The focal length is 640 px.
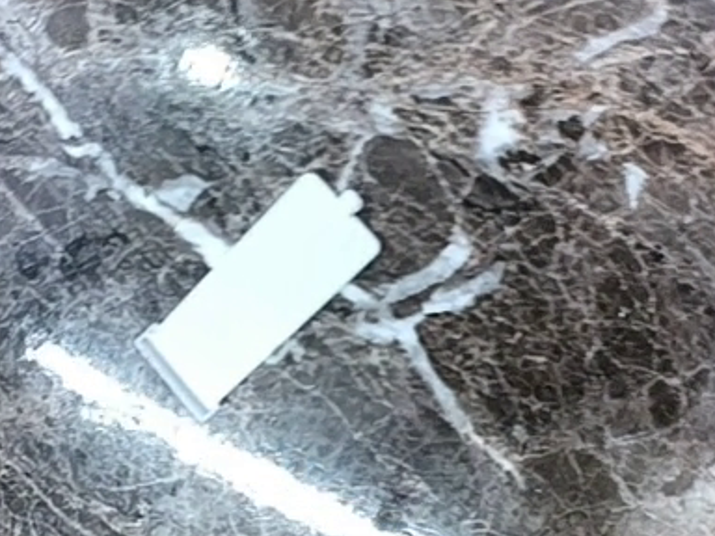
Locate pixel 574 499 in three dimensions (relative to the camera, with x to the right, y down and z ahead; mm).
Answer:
(51, 52, 135)

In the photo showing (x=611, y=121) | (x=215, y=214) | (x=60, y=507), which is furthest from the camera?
(x=60, y=507)

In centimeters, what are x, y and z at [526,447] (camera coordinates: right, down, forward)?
(3.8, 4.0, 13.6)

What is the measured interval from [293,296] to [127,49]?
0.248ft

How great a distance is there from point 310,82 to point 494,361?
73mm

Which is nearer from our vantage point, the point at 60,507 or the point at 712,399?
the point at 712,399

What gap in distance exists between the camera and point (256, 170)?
14.3 cm

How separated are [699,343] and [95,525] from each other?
0.168 m

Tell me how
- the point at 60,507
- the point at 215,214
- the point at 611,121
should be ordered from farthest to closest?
1. the point at 60,507
2. the point at 215,214
3. the point at 611,121

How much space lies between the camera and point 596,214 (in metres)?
0.128

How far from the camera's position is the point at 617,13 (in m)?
0.121

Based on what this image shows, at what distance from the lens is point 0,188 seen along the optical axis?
0.162m

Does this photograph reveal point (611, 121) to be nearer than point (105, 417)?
Yes

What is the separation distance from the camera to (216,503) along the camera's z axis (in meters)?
0.155

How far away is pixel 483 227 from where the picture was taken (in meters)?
0.133

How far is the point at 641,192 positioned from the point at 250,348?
9.4 cm

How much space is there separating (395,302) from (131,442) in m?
0.082

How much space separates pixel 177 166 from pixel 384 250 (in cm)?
5.4

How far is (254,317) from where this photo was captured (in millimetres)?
146

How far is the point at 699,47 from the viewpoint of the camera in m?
0.118

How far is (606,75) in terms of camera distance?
0.124m

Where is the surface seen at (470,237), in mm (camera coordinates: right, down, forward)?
(24, -7, 134)

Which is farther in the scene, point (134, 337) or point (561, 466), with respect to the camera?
point (134, 337)
